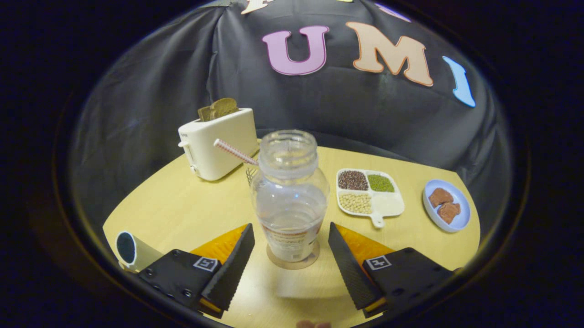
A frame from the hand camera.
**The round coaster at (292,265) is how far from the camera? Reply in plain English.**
I'd estimate 172 millimetres.

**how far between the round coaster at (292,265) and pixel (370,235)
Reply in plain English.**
~136 millimetres

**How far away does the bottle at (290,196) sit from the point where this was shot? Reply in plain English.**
94 millimetres or so.

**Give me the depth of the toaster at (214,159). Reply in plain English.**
327 millimetres, roughly.

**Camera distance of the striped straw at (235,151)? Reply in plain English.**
The depth is 211 millimetres.

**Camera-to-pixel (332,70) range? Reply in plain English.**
Maybe 436 millimetres.

